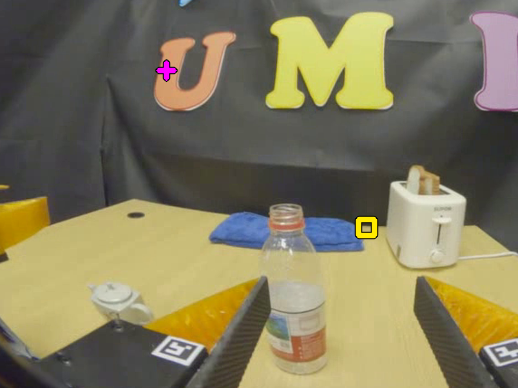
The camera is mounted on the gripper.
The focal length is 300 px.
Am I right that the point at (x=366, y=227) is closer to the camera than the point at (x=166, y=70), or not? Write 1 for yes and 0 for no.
1
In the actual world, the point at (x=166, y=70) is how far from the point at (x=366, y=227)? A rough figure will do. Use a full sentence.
Between the point at (x=166, y=70) and the point at (x=366, y=227), the distance is 94cm.
